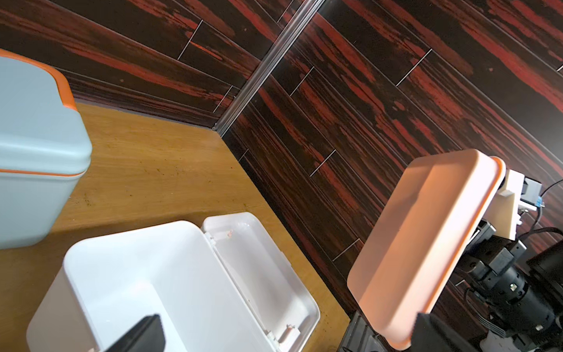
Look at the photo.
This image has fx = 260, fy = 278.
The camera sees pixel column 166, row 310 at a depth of 371 millimetres.
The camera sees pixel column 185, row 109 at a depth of 796 millimetres.
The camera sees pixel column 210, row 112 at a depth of 887 millimetres.
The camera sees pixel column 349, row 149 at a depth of 750 millimetres.
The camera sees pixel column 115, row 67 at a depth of 572 millimetres.
